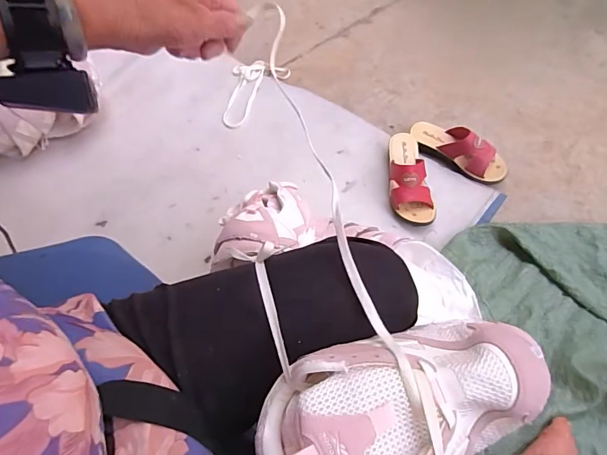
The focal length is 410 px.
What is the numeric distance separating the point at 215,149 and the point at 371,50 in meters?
0.519

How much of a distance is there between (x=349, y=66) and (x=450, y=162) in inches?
16.34

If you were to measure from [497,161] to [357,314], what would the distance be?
0.712m

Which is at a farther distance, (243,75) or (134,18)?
(243,75)

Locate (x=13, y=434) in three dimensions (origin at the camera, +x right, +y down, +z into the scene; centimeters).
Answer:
(-12.5, 9.0, 18.0)

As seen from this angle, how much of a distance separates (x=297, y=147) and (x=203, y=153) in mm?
236

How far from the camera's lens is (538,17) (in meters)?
1.137

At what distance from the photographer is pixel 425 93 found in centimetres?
104.6

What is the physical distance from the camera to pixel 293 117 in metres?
1.037

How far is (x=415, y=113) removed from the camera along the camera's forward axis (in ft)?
3.366

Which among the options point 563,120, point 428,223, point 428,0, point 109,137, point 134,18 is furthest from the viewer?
point 428,0

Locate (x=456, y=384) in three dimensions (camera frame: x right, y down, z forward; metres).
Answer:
(0.109, 0.112, 0.282)

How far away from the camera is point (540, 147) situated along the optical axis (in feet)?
3.088

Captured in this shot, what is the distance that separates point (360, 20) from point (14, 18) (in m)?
1.096

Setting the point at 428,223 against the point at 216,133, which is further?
the point at 216,133

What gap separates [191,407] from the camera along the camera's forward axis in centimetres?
31.9

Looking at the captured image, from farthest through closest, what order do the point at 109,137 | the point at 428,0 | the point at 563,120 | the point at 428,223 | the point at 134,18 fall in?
the point at 428,0
the point at 109,137
the point at 563,120
the point at 428,223
the point at 134,18

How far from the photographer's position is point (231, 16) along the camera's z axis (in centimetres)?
40.2

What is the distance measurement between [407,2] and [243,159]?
732 millimetres

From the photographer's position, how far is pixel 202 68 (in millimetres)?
1144

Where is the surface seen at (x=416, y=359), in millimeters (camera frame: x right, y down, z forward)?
(83, 98, 295)

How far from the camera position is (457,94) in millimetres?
1021

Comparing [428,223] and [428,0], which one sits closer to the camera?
[428,223]
